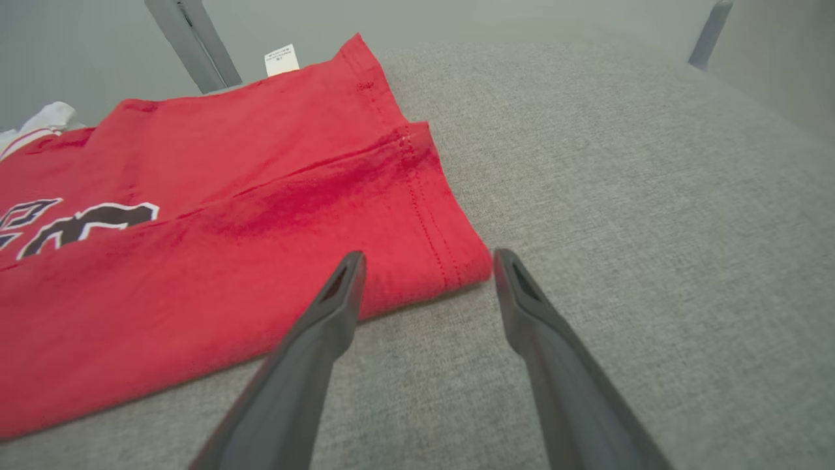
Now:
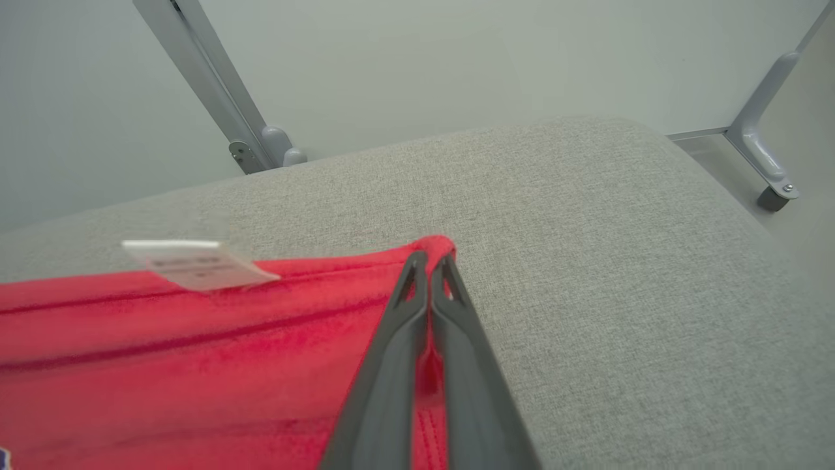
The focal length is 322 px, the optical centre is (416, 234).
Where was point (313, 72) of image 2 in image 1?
[289, 29]
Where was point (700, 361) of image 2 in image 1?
[652, 124]
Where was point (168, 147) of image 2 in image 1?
hidden
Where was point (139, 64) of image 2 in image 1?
[121, 24]
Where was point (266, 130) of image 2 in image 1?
hidden
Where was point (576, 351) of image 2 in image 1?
[542, 127]
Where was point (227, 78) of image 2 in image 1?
[207, 38]
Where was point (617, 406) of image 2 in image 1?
[582, 152]
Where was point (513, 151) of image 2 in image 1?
[477, 35]
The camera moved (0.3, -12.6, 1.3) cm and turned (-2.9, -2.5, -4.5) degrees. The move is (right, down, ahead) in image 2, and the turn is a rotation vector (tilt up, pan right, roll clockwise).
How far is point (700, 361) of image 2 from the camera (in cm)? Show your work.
In image 1: (652, 124)
Lens distortion: too large to triangulate
Depth ~ 15.8 cm
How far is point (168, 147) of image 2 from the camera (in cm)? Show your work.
In image 1: hidden, so can't triangulate
Depth ~ 54.4 cm
